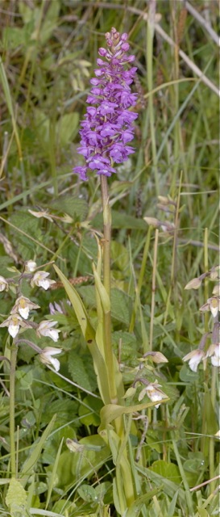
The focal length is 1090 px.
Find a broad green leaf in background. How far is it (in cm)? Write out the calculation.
Location: (16, 498)
Edge pixels: (13, 477), (19, 516)
Apparent size = √((19 − 13)² + (516 − 477)²) = 39 px
True size ≈ 2.7 cm
Distance from the camera = focal length × true size / apparent size = 1090 × 2.7 / 39 = 75.5 cm
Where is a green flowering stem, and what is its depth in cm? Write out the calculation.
Location: (107, 287)
Edge pixels: (102, 174), (112, 402)
Apparent size = √((112 − 102)² + (402 − 174)²) = 228 px
True size ≈ 15.7 cm
Distance from the camera = focal length × true size / apparent size = 1090 × 15.7 / 228 = 75.1 cm
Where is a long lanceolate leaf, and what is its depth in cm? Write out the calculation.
Location: (88, 335)
Edge pixels: (56, 266), (109, 400)
Apparent size = √((109 − 56)² + (400 − 266)²) = 144 px
True size ≈ 10.0 cm
Distance from the camera = focal length × true size / apparent size = 1090 × 10.0 / 144 = 75.7 cm
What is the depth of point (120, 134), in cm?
72.8
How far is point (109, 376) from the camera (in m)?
0.766
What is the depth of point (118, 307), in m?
0.914
